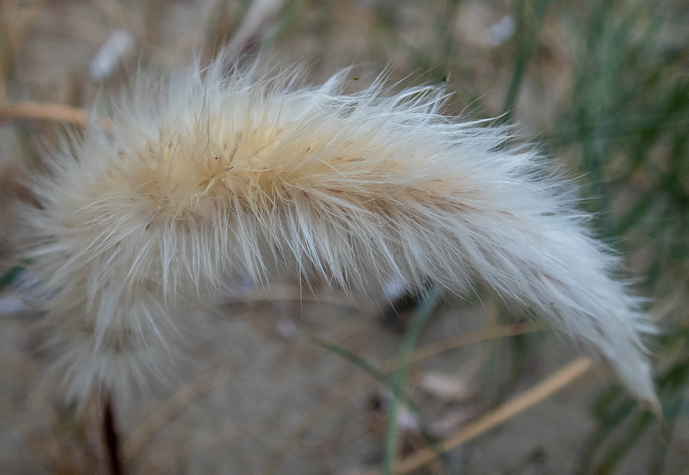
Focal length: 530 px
grip width for the imperata cylindrica specimen at [297, 215] (inches) = 1.2
the imperata cylindrica specimen at [297, 215] distance from lens (inches) = 3.1
